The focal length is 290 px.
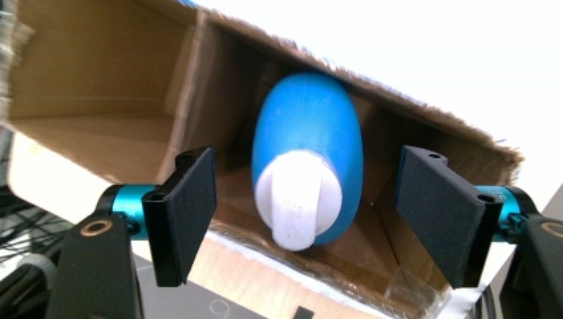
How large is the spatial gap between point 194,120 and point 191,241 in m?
0.106

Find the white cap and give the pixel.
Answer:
(298, 197)

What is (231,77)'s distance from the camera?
8.29 inches

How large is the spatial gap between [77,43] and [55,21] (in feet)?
0.063

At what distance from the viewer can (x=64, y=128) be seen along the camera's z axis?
178 millimetres

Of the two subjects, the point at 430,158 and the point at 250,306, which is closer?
the point at 430,158

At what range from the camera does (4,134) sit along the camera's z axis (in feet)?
3.620

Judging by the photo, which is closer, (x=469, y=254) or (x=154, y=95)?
(x=469, y=254)

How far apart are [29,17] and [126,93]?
0.094 meters

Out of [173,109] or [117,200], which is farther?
[173,109]

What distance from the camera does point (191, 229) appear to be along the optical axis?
3.23 inches

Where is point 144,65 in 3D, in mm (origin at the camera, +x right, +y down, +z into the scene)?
(-118, -80, 246)

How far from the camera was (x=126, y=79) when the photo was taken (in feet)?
0.763

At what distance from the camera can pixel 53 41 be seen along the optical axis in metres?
0.163

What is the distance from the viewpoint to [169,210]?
69 mm

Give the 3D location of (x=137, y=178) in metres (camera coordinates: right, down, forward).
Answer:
(-0.084, 0.011, 0.167)

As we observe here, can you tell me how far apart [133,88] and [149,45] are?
38 mm

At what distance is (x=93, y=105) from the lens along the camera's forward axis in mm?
211
